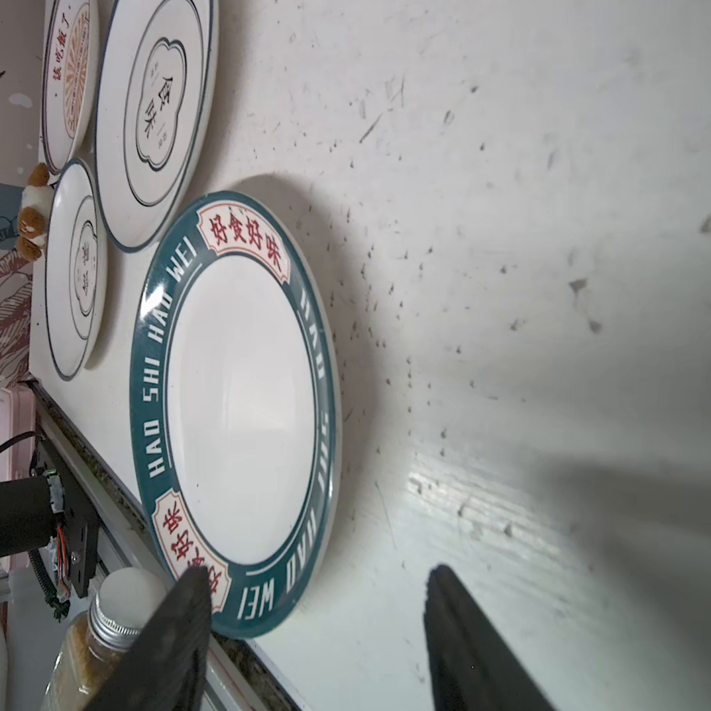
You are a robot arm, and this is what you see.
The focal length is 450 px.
Should the jaws be shifted right to match up with the plate located at column 233, row 381?
No.
How far does the hand need to go straight ahead to be even with the plate located at column 233, row 381?
4.8 inches.
